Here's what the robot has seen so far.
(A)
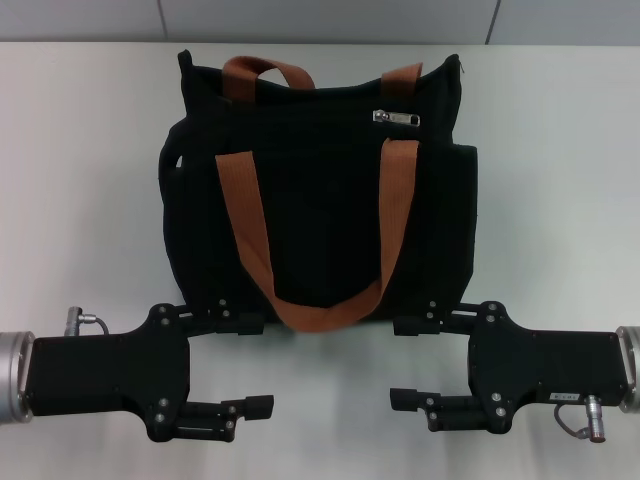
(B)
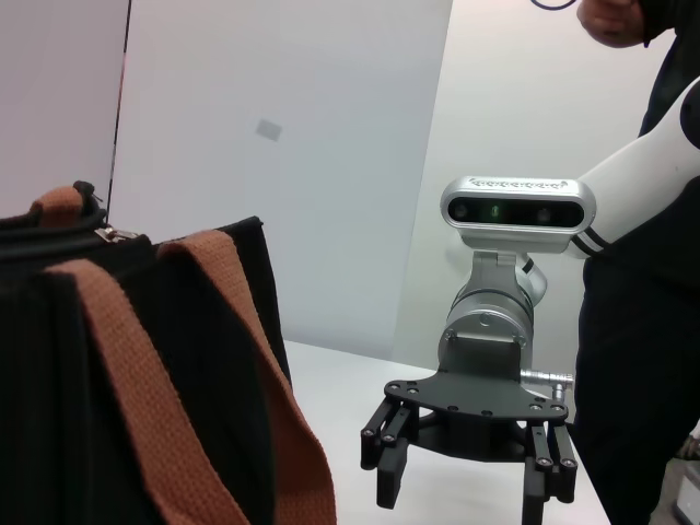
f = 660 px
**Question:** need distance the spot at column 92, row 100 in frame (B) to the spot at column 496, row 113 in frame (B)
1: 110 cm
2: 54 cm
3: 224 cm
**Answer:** 1

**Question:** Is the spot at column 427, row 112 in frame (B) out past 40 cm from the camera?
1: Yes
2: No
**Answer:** 1

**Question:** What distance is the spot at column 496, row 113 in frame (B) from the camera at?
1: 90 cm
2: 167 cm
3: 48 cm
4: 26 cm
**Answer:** 2

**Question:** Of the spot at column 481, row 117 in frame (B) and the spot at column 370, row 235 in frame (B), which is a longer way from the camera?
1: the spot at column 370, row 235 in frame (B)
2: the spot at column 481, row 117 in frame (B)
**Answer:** 2

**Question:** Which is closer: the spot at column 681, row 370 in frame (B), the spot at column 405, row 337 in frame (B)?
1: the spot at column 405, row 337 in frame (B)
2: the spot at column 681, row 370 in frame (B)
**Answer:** 2

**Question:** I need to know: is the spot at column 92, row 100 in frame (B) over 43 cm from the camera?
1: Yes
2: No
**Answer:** 1

